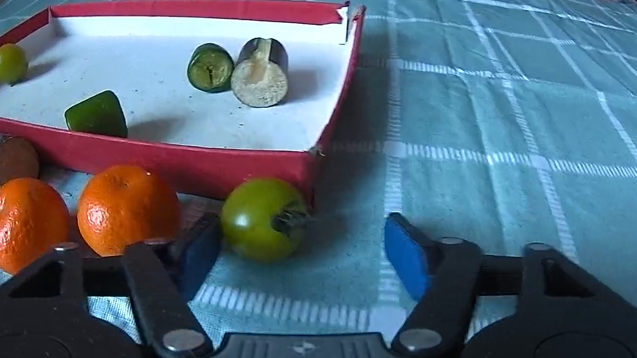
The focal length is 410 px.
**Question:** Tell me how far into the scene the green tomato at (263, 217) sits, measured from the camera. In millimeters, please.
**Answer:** 141 millimeters

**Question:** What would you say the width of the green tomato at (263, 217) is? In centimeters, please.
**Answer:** 3.1 centimeters

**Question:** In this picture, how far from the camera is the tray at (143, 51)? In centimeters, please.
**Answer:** 31.9 centimeters

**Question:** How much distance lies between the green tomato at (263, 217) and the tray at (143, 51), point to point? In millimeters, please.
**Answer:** 234 millimeters

